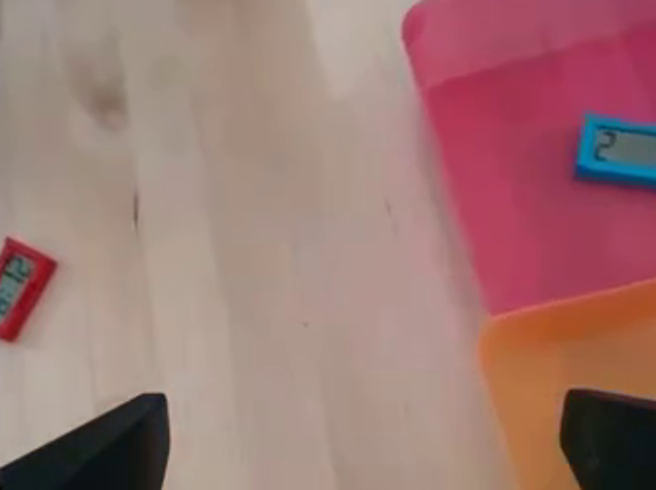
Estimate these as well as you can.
<question>which way from the jaws is the blue digital timer near (635, 154) in the image, right or left?</question>
<answer>right</answer>
<question>Does the orange tray near (635, 341) have to shift right or left so it's in the horizontal middle of the photo?</question>
<answer>left</answer>
<question>Toward the blue digital timer near (635, 154), does the orange tray near (635, 341) need to move up or down in the image?</question>
<answer>up</answer>
